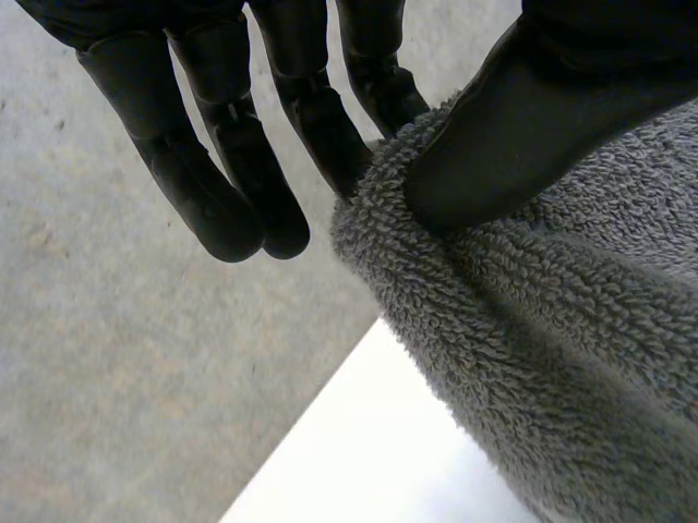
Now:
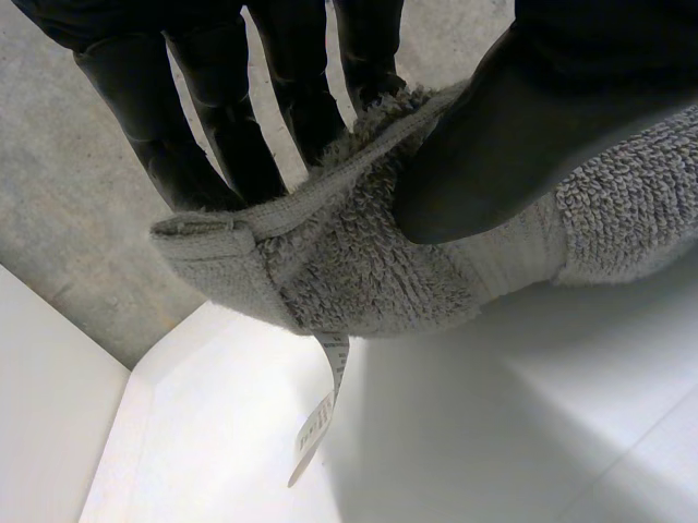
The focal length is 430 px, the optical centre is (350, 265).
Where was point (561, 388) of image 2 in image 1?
out of view
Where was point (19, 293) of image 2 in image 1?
out of view
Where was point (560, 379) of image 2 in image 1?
out of view
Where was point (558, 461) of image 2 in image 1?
out of view
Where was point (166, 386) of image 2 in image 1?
out of view
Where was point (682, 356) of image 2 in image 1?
out of view
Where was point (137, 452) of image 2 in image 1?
out of view
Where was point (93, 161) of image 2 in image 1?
[67, 424]
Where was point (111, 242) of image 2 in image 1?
[92, 505]
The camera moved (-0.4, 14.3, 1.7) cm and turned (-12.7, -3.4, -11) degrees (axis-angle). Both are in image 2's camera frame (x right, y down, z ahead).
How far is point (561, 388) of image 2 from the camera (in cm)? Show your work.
Match in image 1: out of view, so can't triangulate
Depth by eye ~ 17.1 cm
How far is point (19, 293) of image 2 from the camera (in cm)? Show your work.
Match in image 1: out of view, so can't triangulate
Depth by eye ~ 52.1 cm
